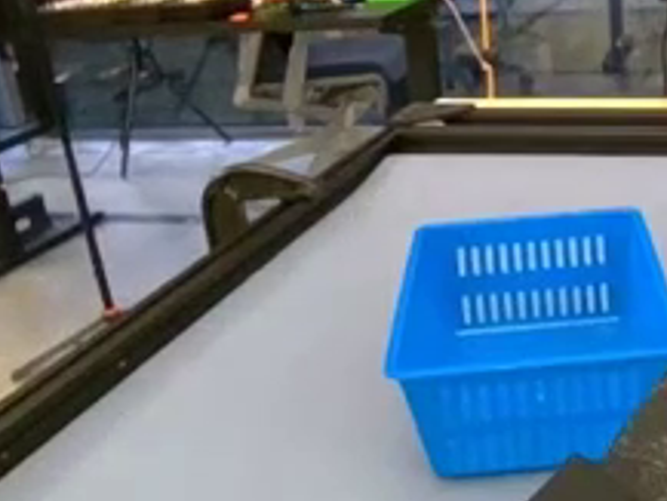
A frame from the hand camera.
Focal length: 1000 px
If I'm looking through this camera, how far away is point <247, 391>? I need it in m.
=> 0.49
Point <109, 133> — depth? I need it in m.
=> 3.73
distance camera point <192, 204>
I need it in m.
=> 3.31
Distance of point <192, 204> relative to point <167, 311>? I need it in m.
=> 2.77
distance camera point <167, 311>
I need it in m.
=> 0.56
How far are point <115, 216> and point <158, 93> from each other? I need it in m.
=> 0.54
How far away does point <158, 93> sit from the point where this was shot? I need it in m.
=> 3.63
